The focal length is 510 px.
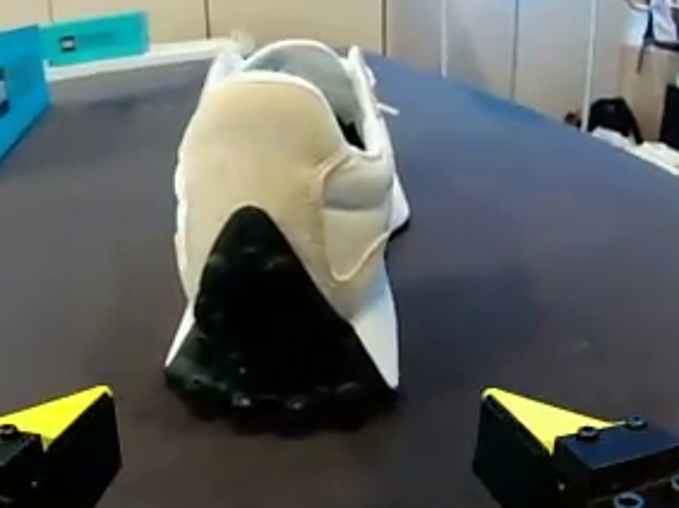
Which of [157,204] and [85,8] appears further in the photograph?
[85,8]

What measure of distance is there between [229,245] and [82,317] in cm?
13.9

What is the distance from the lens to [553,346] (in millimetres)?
219

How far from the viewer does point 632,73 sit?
2598 millimetres

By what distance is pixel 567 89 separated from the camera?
8.876 ft

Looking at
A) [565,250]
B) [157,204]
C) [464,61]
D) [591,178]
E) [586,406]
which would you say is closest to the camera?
[586,406]

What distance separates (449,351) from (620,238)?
172 mm

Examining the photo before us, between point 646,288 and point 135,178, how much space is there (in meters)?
0.394

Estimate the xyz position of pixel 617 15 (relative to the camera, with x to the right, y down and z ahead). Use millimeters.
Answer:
(1697, -1364, 2454)

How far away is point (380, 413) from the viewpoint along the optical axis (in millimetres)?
189

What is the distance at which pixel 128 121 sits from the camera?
58.5 centimetres

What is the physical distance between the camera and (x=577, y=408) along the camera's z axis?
0.604 feet

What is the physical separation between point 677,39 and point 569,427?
126.62 inches

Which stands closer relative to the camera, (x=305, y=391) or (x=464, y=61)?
(x=305, y=391)

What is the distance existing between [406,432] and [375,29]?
2.310m

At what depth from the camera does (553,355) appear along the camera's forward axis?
214mm

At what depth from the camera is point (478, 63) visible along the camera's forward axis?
8.293ft

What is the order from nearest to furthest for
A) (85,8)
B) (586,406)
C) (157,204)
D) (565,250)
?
1. (586,406)
2. (565,250)
3. (157,204)
4. (85,8)

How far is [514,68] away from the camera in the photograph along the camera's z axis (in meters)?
2.583

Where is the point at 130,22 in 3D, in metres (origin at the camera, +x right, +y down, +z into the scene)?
(-0.759, -0.839, 1.602)

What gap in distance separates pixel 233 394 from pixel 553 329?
5.96 inches

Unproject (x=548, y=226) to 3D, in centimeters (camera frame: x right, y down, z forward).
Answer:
(14.1, -1.6, 32.3)

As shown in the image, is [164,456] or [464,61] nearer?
[164,456]
